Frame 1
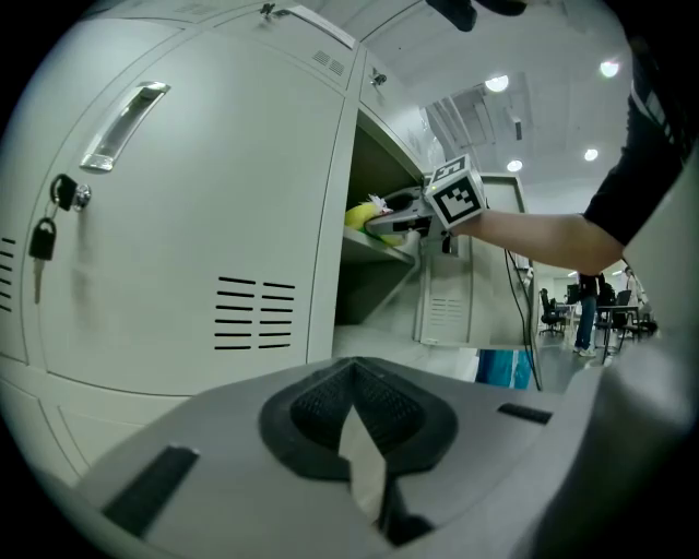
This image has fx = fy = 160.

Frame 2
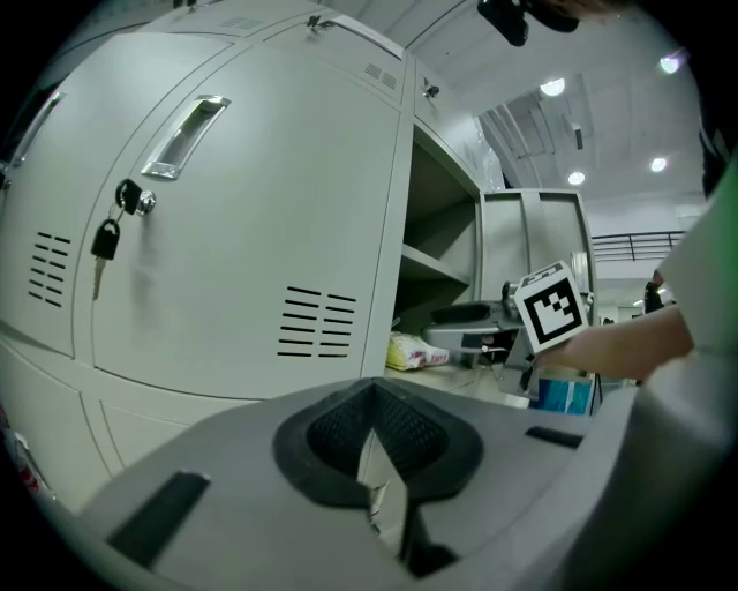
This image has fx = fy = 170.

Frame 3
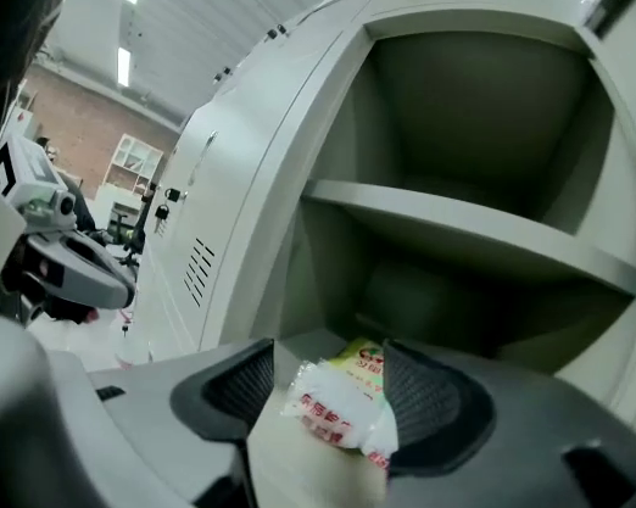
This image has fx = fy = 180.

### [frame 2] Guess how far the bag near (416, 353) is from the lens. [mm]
265 millimetres

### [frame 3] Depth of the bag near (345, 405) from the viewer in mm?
110 millimetres

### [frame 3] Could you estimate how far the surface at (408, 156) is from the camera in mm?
397 millimetres

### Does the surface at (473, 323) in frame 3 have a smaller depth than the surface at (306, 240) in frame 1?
no

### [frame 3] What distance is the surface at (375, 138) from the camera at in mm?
274 millimetres

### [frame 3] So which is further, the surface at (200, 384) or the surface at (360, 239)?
the surface at (360, 239)

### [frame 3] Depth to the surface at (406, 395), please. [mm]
68 millimetres

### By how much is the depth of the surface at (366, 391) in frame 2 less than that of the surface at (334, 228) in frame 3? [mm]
173 millimetres

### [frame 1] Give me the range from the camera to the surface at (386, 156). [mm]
321 millimetres

